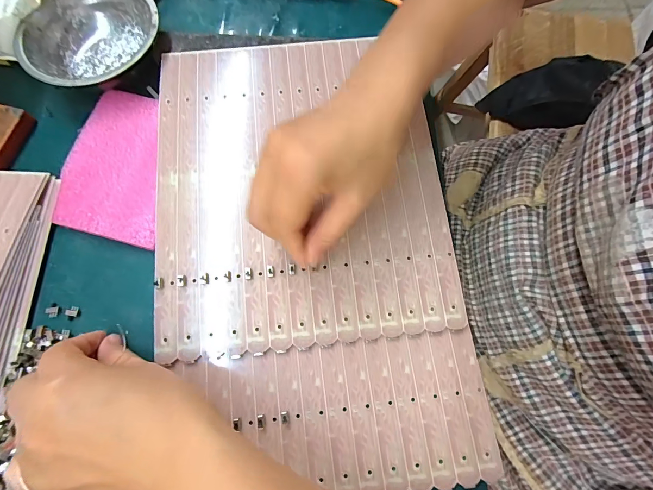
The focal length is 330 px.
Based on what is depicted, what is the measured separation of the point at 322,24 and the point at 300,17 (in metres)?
0.026

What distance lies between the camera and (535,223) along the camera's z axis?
0.313 metres

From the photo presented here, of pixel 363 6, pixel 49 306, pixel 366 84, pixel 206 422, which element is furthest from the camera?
pixel 363 6

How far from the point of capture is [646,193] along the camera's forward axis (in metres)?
0.185

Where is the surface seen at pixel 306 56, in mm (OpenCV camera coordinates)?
(-20, -183, 318)

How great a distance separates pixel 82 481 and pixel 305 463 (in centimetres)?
13.2

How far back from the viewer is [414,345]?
25.6cm

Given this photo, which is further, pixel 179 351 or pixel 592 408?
pixel 592 408

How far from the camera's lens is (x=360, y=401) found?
0.244 m

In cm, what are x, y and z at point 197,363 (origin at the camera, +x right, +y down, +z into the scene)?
(-9.7, 8.9, 24.6)

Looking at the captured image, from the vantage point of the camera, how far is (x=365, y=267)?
26.5 cm

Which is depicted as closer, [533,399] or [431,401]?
[431,401]

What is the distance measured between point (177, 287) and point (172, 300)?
1.1 cm

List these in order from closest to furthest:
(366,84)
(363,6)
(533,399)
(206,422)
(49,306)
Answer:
(206,422)
(366,84)
(49,306)
(533,399)
(363,6)

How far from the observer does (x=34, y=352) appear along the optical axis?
24.8cm

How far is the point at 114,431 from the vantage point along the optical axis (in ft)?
0.565

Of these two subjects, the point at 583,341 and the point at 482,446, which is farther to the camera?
the point at 583,341

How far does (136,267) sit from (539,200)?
37.9cm

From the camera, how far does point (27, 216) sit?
0.910ft

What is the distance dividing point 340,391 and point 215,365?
0.315 ft

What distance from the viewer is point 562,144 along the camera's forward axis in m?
0.351

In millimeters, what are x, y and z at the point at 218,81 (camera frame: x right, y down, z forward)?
(-101, -154, 308)

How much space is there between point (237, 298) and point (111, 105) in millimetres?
227
